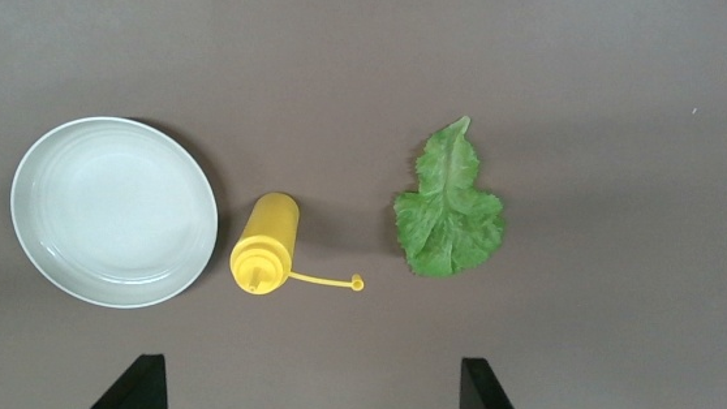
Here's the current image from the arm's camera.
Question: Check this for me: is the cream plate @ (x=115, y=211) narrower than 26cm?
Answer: yes

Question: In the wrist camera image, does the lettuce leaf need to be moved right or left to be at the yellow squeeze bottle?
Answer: left

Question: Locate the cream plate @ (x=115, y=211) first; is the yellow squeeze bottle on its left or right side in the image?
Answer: right

